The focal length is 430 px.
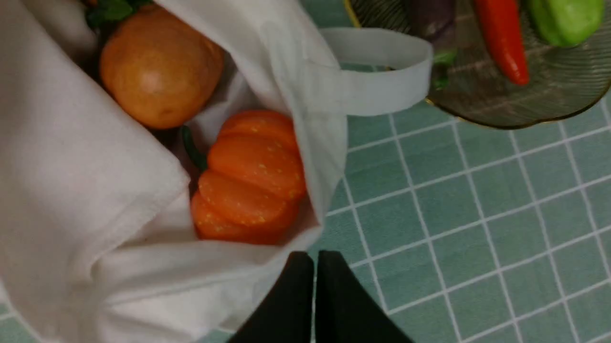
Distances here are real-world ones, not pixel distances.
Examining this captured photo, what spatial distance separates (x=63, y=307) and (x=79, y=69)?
0.355 ft

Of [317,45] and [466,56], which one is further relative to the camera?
[466,56]

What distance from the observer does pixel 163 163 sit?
8.28 inches

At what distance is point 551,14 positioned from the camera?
34.2cm

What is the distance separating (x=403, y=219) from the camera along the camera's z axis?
0.322 m

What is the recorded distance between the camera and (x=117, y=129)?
20.3cm

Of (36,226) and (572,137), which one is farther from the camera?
(572,137)

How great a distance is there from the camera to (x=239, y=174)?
0.211 meters

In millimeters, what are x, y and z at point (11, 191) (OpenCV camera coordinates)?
(-122, 6, 179)

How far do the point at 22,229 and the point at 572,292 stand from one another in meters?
0.387

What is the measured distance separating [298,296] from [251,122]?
0.148 m

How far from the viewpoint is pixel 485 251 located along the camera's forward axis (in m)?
0.341

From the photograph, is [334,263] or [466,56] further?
[466,56]

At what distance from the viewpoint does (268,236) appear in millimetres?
206

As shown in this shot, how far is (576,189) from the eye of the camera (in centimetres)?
36.9

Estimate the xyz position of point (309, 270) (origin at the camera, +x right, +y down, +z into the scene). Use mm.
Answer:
(0, 22, 102)

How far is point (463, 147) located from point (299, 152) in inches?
6.95

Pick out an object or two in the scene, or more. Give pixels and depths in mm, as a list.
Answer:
- potato [159,66]: 208 mm
